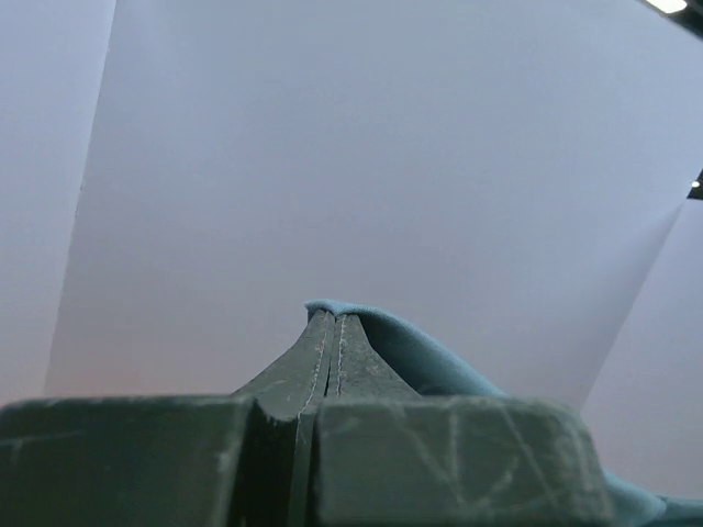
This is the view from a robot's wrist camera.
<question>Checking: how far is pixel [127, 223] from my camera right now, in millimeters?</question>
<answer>Approximately 724 mm</answer>
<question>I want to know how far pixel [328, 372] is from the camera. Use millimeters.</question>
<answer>Approximately 90 mm</answer>
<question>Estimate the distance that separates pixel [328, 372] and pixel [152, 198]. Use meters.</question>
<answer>Approximately 0.725 m</answer>
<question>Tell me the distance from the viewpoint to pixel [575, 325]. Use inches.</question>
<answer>Approximately 40.2 in</answer>
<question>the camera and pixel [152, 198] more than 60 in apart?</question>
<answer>Nope</answer>
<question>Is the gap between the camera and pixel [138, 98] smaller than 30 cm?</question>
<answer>Nope</answer>
